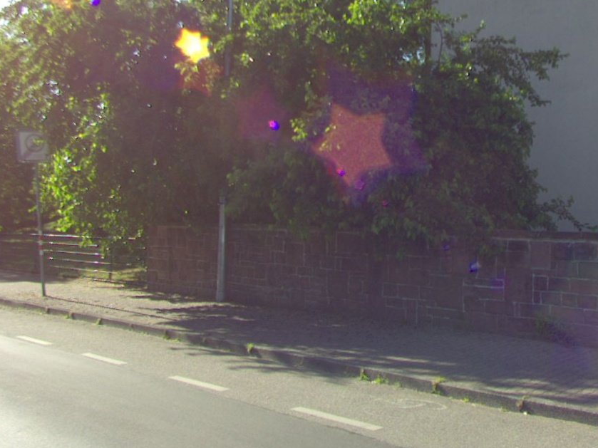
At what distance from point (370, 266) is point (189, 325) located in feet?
9.68

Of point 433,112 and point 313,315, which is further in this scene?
point 313,315

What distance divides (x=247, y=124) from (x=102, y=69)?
3.79 meters

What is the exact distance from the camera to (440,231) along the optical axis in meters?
9.97

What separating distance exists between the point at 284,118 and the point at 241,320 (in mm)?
3310

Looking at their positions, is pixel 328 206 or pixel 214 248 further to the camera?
pixel 214 248

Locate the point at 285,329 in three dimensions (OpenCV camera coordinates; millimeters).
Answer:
(-170, 1520, 10740)

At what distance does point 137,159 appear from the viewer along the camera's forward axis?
45.2 feet

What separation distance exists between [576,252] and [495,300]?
1.37 metres

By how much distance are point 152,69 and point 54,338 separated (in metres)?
5.54

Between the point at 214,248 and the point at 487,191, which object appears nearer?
the point at 487,191

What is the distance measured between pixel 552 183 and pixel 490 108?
5722 millimetres

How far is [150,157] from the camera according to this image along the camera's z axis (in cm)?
1352

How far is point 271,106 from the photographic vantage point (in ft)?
44.5

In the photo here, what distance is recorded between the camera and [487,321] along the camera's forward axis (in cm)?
935

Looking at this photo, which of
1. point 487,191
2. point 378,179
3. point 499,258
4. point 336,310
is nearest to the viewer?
point 499,258

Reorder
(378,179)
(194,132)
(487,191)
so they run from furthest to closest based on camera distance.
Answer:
(194,132), (487,191), (378,179)

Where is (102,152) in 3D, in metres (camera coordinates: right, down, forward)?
(-3.35, -1.22, 13.01)

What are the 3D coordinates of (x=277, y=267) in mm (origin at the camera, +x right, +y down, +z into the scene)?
(-346, 747, 12817)

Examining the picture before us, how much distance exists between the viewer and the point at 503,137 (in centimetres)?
1047

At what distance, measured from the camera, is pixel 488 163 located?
474 inches

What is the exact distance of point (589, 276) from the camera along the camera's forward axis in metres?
8.26

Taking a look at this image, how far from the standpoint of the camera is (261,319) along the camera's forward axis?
461 inches
